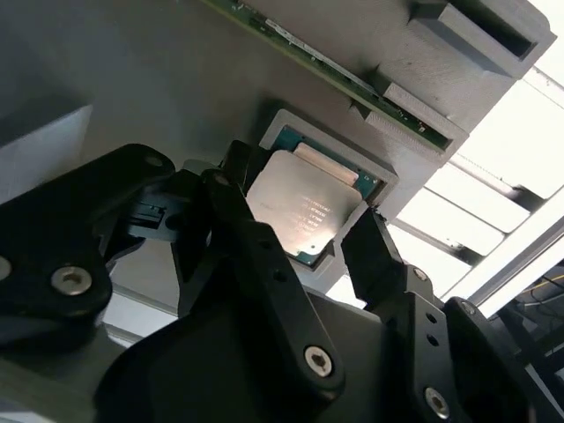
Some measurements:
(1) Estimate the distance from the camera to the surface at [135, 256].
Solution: 18.3 cm.
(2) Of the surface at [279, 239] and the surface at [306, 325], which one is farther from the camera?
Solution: The surface at [279, 239].
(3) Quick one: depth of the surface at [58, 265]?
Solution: 6.2 cm.
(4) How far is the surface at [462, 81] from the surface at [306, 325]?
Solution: 11.7 cm.
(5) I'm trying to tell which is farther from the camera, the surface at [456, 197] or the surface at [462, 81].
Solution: The surface at [456, 197].
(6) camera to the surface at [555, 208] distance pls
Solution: 17.0 cm.
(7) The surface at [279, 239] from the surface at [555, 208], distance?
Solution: 13.7 cm.
